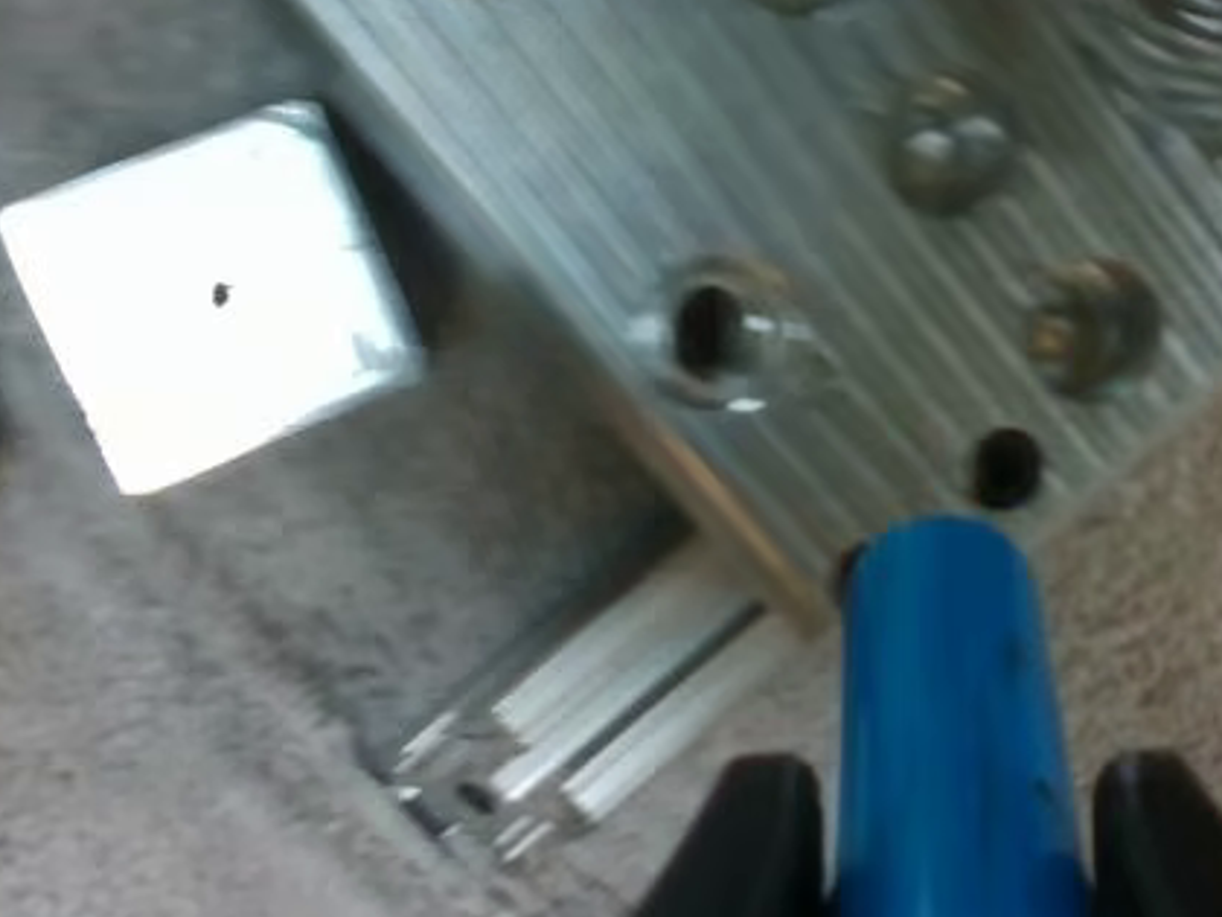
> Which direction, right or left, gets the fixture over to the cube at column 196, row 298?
Left.
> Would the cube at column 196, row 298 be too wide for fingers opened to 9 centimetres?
No.
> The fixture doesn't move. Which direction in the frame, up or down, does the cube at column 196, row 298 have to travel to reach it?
Up.
